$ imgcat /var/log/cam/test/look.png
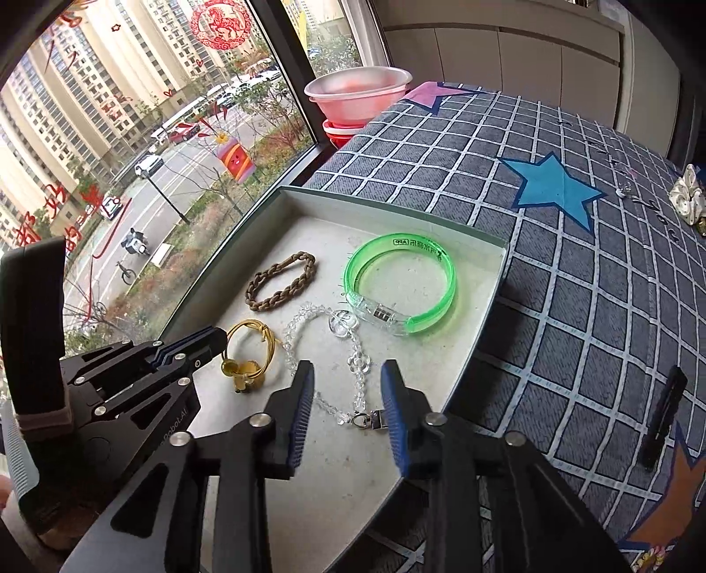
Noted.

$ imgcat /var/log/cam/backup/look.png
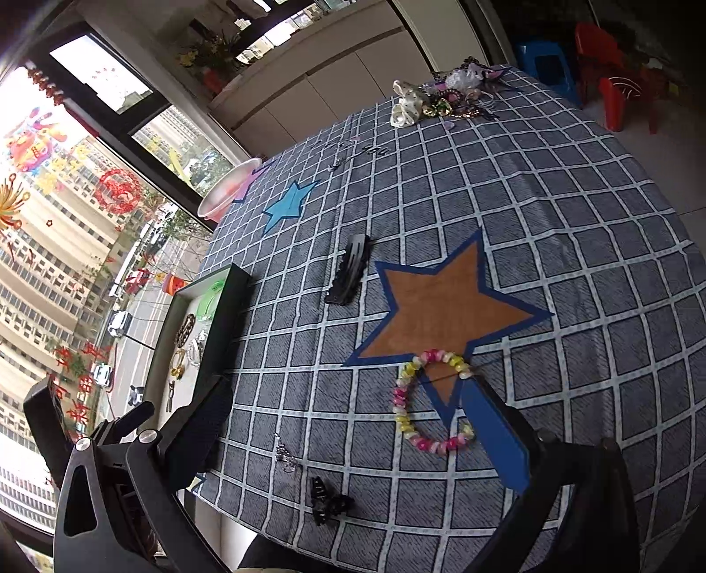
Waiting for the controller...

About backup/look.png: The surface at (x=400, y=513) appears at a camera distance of 14.0 centimetres.
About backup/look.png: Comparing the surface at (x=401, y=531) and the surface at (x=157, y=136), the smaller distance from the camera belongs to the surface at (x=401, y=531).
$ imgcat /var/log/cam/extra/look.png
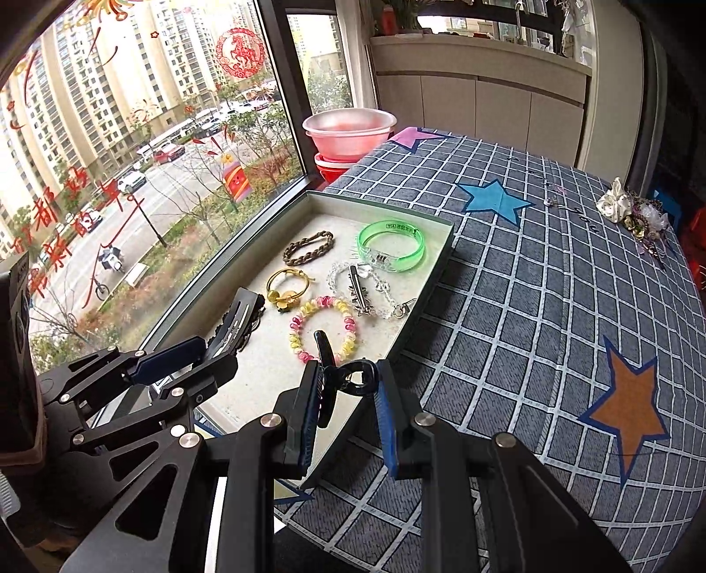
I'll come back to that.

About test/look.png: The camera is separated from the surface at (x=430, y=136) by 28.4 centimetres.
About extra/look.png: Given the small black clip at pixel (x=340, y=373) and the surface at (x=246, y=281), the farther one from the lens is the surface at (x=246, y=281).
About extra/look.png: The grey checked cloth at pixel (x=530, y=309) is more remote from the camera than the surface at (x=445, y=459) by 17.0 centimetres.
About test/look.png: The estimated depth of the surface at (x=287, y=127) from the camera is 94.7 centimetres.
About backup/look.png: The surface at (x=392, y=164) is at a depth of 33.3 centimetres.
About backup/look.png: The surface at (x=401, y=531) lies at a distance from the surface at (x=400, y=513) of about 1.5 centimetres.
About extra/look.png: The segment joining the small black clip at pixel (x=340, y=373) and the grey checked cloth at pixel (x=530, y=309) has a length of 22.0 centimetres.
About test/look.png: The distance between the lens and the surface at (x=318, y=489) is 13.5 centimetres.
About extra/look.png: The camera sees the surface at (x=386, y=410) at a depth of 8.5 centimetres.
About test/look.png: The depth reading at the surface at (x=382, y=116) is 33.3 centimetres.
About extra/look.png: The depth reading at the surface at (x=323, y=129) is 107.9 centimetres.
